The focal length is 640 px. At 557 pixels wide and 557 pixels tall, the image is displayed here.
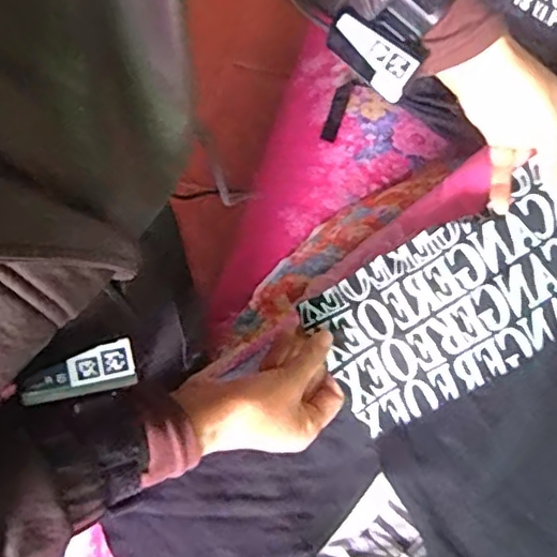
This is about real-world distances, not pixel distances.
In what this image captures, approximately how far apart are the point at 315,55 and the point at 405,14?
63.7 cm

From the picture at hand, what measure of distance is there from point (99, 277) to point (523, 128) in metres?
0.342

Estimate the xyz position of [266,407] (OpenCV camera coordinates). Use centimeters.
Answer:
(-0.7, 8.6, 44.0)

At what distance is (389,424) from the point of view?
0.518 meters

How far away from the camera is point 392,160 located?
0.947m

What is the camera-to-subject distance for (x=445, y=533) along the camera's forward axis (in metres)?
0.479

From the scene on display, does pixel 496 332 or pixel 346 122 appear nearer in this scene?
pixel 496 332

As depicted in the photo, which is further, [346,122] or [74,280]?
[346,122]

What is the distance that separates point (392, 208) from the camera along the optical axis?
858mm

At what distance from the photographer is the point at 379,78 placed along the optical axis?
17.15 inches

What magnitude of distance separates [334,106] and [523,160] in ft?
1.745

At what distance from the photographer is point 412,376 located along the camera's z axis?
1.681 ft

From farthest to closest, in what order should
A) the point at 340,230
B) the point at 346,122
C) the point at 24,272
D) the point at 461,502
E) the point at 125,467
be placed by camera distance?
the point at 346,122
the point at 340,230
the point at 461,502
the point at 125,467
the point at 24,272

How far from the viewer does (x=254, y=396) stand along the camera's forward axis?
43.7 centimetres

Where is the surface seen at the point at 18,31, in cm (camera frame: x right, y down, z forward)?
(-8.8, -8.5, 22.6)

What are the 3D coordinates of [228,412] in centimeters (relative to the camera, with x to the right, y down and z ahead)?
(-3.1, 8.6, 42.4)

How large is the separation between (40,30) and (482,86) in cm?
32.5

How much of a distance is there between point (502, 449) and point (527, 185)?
8.06 inches

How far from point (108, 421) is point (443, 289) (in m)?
0.264

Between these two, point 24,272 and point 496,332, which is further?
point 496,332

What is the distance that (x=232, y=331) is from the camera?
861 mm

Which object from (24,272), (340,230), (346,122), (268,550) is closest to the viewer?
(24,272)

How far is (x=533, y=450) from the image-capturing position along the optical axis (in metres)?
0.468
